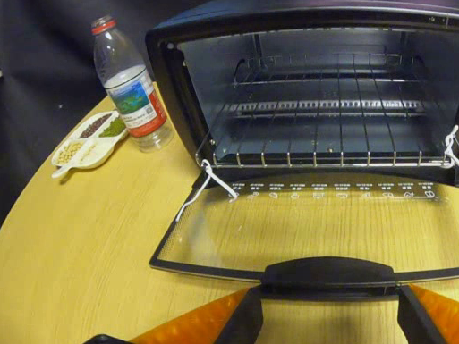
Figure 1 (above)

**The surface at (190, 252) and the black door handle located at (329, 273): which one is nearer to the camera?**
The black door handle located at (329, 273)

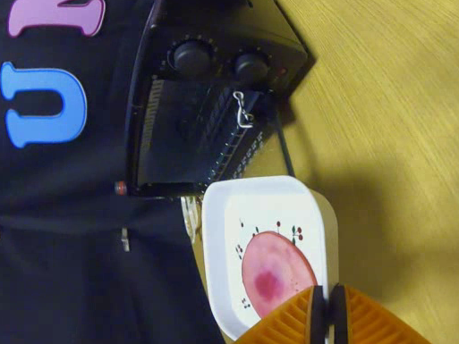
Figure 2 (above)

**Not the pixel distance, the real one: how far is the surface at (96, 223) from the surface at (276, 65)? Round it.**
41 inches

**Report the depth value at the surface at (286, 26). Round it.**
12 inches

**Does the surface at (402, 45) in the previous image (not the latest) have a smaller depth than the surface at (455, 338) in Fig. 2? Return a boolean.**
False

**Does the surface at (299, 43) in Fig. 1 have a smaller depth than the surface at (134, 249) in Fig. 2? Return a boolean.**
True

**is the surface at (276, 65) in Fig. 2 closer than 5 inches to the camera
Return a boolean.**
False

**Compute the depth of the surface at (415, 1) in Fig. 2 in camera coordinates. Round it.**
7 inches

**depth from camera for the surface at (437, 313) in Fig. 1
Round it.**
3 inches

